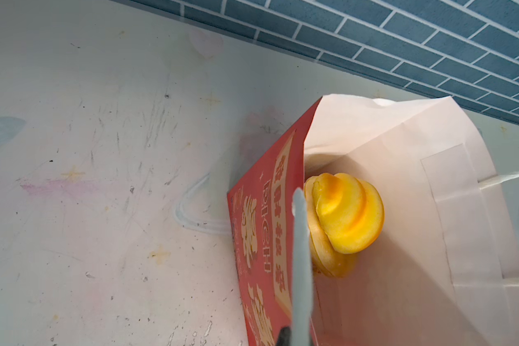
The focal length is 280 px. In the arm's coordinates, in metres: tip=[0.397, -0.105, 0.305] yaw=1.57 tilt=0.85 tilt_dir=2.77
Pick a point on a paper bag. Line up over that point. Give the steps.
Paper bag: pixel (455, 230)
Going straight down, the gripper lands at: (200, 290)
Offset right in the image ≈ 0.162 m
Offset up in the image ≈ 0.049 m
Image right, in the arm's axes = (cos(yaw), sin(yaw)) = (cos(1.57), sin(1.57)) = (0.001, 1.000)
Image up, in the arm's axes = (-sin(yaw), cos(yaw)) = (-1.000, 0.001)
Move = offset right * image right + offset up * image up = 0.162 * (0.001, 1.000) + 0.049 * (-1.000, 0.001) = (-0.049, 0.162) m
New position = tip + move = (0.397, -0.105) + (-0.049, 0.162) = (0.348, 0.057) m
Distance to move = sqrt((-0.049)^2 + 0.162^2) = 0.169 m
Already lined up (within 0.02 m)? 0.169 >= 0.02, so no
